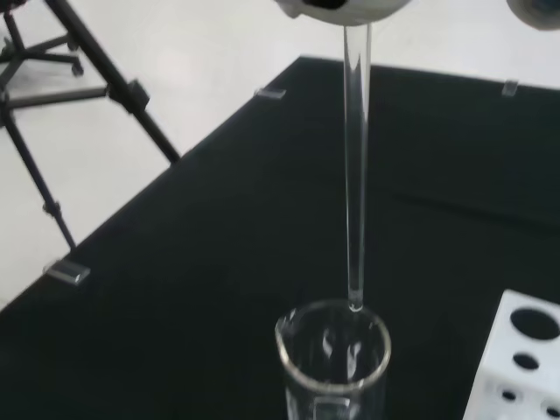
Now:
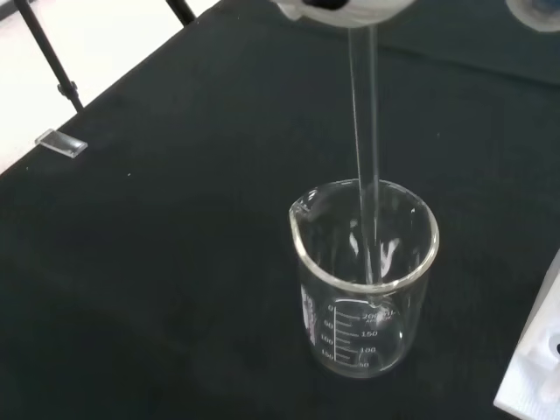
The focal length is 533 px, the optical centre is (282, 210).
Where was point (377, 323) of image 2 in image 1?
[350, 417]
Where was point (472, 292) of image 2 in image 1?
[426, 389]
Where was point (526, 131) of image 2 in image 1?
[461, 249]
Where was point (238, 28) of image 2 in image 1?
[218, 165]
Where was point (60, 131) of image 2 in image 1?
[65, 260]
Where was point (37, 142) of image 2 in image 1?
[44, 271]
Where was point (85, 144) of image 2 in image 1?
[88, 270]
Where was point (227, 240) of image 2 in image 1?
[217, 352]
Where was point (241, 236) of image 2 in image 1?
[229, 348]
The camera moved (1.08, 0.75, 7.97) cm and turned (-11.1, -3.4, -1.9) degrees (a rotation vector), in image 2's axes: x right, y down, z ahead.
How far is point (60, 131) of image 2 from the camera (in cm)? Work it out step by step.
Same point in image 1: (65, 260)
Lens distortion: small
Without the rotation = (65, 260) rotated by (11.1, 3.4, 1.9) degrees = (101, 150)
Shift in x = 101 - 60 = 41 px
Pixels from centre = 101 - 282 = -181 px
Depth = (focal length × move right - pixels from centre × move ahead) / shift = (533 × 1.08 - (-181) × 7.97) / 41 = (575.64 - (-1442.57)) / 41 = 2018.21 / 41 = 49.2 cm
